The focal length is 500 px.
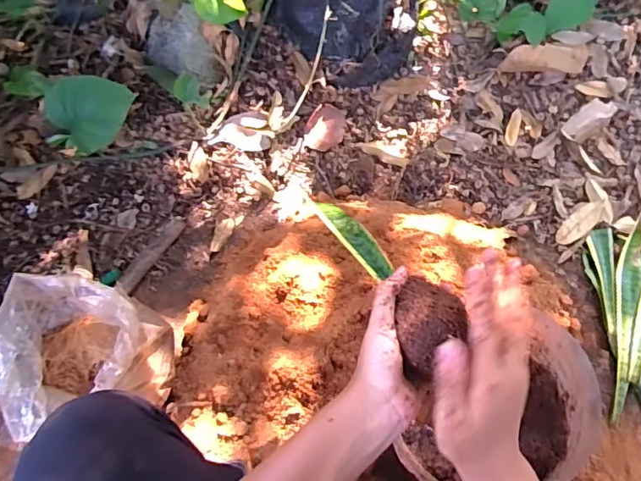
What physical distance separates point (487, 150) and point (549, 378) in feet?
1.694

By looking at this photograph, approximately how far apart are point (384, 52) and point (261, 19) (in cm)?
27.9

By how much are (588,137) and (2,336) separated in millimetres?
1069

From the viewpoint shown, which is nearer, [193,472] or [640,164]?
[193,472]

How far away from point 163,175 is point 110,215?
0.432ft

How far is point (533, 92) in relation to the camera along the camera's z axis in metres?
1.027

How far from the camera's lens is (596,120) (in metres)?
0.982

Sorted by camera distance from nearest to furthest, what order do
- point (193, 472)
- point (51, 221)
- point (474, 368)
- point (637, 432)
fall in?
point (474, 368)
point (193, 472)
point (637, 432)
point (51, 221)

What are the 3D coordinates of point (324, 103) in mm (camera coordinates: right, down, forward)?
(10, -298, 1081)

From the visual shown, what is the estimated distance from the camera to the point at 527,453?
2.060 ft

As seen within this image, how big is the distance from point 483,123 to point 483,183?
0.142 metres

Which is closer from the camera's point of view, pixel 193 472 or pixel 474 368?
pixel 474 368

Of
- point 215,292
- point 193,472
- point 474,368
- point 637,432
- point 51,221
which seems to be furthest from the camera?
point 51,221

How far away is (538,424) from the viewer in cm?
63.9

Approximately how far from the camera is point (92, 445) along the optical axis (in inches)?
15.45

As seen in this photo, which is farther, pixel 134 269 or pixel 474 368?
pixel 134 269

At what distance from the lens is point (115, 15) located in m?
1.233

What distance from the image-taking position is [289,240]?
0.884 metres

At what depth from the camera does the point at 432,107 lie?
107.3 centimetres

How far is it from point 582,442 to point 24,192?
1.091 m

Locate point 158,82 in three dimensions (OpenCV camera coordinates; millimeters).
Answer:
(-357, -351, 1131)

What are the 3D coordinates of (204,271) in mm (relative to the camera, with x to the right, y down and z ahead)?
(-226, 60, 990)

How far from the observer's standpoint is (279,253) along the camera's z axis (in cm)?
86.9
